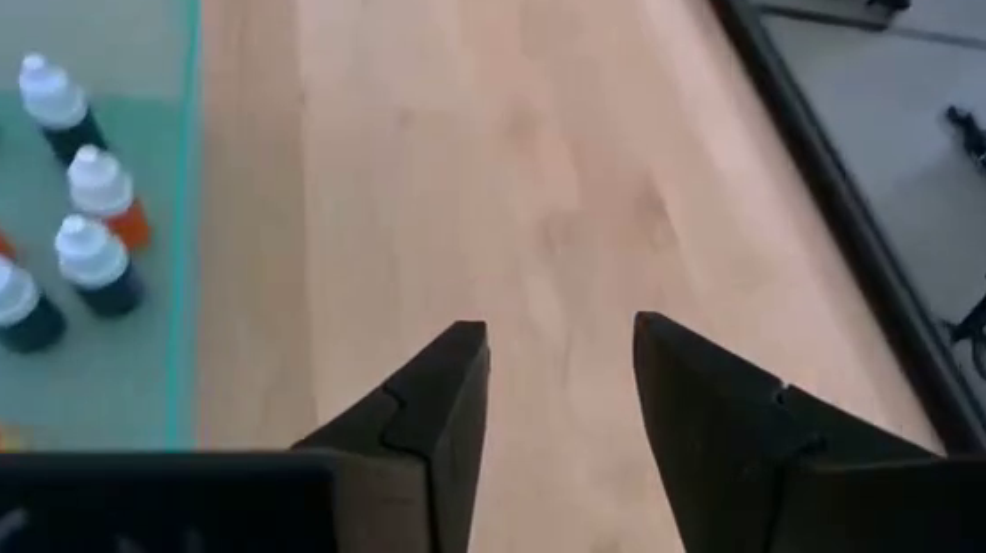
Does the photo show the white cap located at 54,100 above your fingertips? Yes.
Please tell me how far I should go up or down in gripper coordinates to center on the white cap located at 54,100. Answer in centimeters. The up/down offset of the white cap located at 54,100 from the tool axis, in the gripper's own frame, is 2.8 centimeters up.
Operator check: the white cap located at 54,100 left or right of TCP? From the hand's current position, the white cap located at 54,100 is to the left.
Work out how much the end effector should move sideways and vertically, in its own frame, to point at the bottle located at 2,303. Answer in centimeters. To center the bottle located at 2,303 on the tool axis, the gripper moves 16.5 centimeters to the left and 2.5 centimeters down.
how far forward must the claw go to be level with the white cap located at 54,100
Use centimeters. In the pointing direction, the distance still to close between the jaws and the white cap located at 54,100 is 11.6 centimeters.
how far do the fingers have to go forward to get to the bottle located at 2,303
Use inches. The approach depth from the fingertips to the bottle located at 2,303 is about 2.3 inches.
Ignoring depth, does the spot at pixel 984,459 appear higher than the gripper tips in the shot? No.
